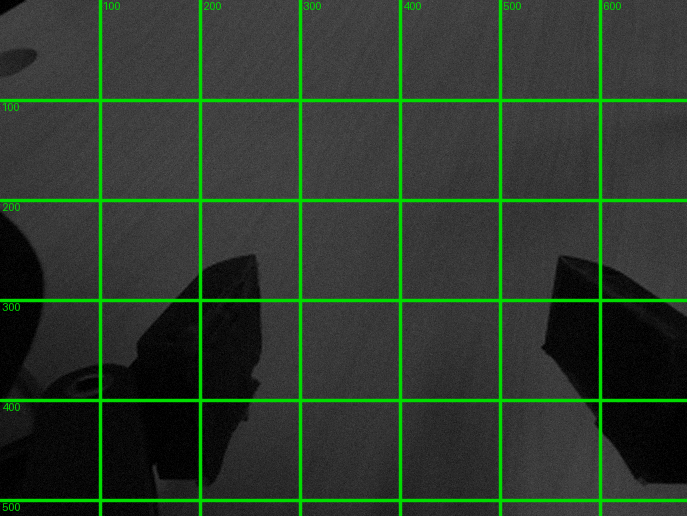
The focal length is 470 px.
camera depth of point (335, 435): 17 centimeters
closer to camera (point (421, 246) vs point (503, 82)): point (421, 246)
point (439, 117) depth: 29 centimeters
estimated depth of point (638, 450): 8 centimeters
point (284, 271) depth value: 23 centimeters
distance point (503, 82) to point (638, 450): 27 centimeters
